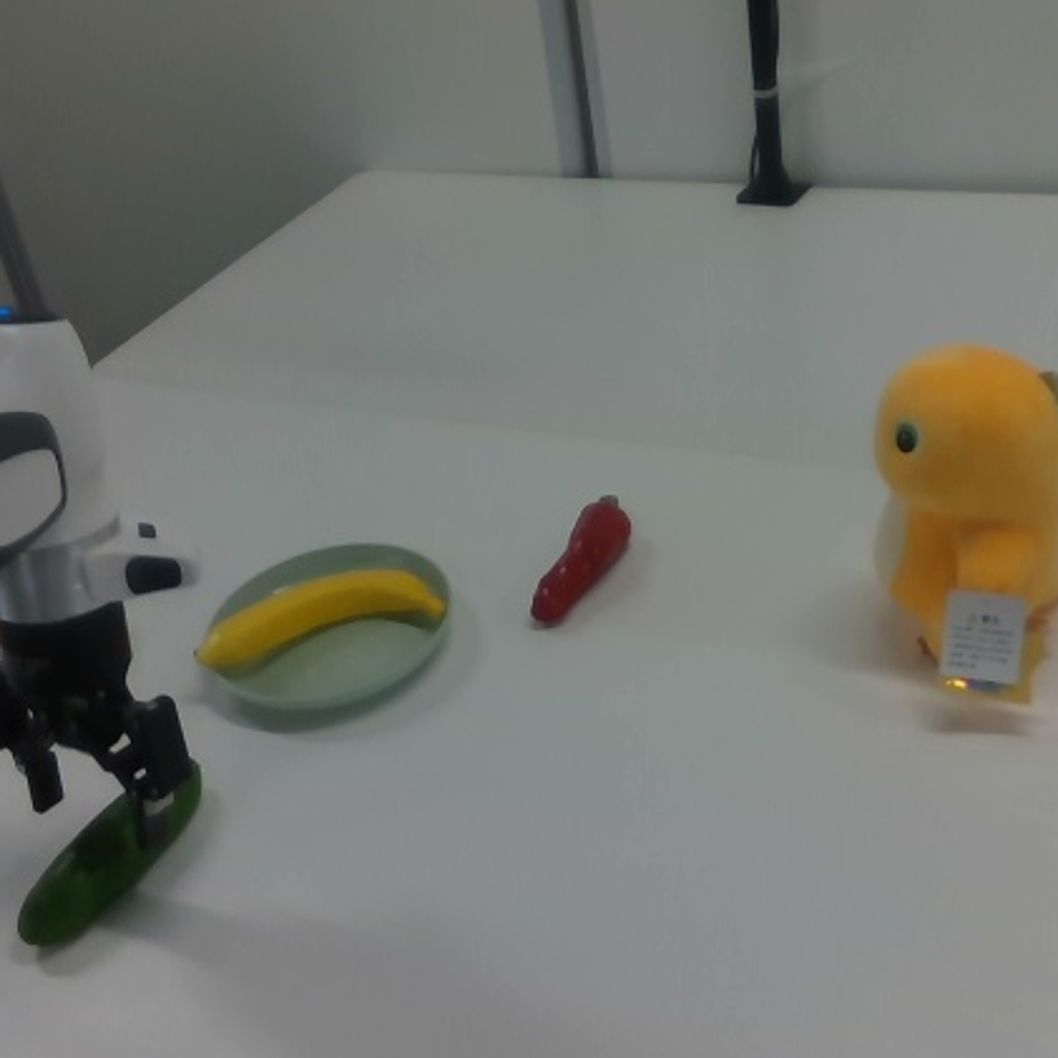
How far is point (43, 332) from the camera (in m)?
0.851
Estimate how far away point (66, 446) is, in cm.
87.0
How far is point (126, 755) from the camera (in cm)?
95.6
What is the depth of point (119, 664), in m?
0.944
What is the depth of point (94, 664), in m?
0.926
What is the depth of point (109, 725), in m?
0.943
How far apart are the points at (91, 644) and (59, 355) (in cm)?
17.9
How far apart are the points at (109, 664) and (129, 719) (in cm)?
3.6
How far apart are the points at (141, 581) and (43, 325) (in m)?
0.164
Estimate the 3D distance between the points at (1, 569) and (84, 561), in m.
0.046
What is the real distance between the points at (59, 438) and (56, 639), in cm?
12.7
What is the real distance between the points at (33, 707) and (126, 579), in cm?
12.9
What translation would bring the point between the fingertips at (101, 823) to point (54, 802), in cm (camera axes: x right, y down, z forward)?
-3.8, -0.9, 2.0
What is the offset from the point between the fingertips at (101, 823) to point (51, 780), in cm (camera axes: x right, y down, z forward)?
-3.8, -2.5, 1.5
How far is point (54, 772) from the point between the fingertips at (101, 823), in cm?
5.0
